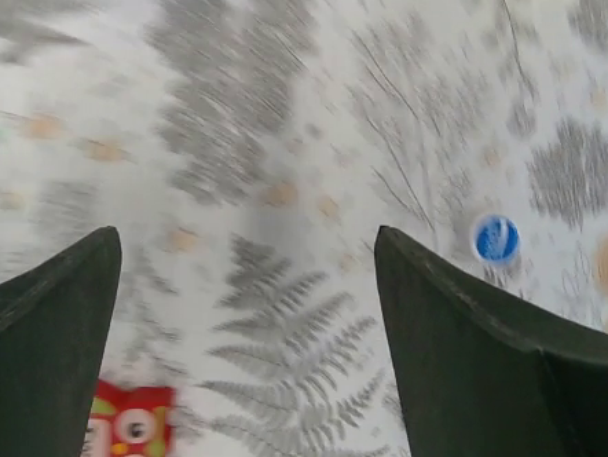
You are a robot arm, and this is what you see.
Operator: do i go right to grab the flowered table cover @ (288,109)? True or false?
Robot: true
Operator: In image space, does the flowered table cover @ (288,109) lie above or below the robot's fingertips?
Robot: above
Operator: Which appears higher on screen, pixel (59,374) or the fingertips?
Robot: the fingertips
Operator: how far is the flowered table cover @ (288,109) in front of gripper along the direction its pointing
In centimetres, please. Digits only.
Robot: 13.1
